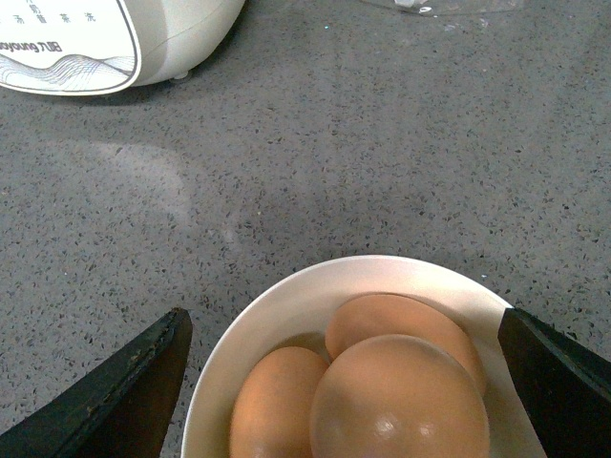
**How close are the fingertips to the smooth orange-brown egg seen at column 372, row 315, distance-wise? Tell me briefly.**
It measures 32 millimetres.

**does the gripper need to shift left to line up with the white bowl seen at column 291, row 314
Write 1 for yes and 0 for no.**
1

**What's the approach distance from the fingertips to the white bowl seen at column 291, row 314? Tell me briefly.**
Roughly 27 millimetres ahead of the tips.

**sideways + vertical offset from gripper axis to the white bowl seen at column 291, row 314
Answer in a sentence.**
The gripper should go 13 millimetres to the left and 23 millimetres down.

